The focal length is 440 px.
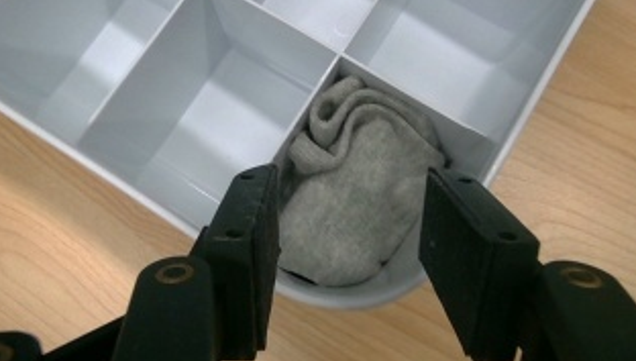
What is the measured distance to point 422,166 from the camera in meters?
0.17

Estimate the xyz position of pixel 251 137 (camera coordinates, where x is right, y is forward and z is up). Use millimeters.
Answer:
(-32, 212, 20)

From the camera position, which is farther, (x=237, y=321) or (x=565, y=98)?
(x=565, y=98)

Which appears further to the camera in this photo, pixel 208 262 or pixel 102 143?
pixel 102 143

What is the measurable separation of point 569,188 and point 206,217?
16.7 cm

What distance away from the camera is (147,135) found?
0.643ft

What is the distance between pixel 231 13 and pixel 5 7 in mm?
87

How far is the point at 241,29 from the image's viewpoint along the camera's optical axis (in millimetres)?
193

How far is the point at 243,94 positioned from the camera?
0.710 feet

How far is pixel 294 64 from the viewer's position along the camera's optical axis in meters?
0.19

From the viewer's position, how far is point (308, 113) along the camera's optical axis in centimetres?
16.4

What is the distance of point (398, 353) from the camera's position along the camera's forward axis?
19.2 cm

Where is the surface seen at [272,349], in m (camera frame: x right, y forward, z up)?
(-0.020, 0.194, -0.075)

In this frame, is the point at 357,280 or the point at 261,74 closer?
the point at 357,280

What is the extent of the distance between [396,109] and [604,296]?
0.365 feet

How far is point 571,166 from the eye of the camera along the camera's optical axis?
208 millimetres

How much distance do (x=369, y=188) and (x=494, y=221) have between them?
8.9 cm

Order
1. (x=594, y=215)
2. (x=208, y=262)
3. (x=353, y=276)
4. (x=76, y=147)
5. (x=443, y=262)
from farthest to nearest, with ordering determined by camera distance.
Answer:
(x=594, y=215)
(x=353, y=276)
(x=76, y=147)
(x=443, y=262)
(x=208, y=262)

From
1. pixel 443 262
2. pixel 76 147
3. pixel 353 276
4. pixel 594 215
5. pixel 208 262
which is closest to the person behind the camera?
pixel 208 262

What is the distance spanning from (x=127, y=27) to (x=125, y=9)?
10mm

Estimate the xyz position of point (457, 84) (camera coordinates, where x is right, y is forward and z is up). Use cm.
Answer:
(6.8, 21.6, 4.6)

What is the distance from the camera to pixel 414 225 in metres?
0.18

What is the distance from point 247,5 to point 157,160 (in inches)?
3.41
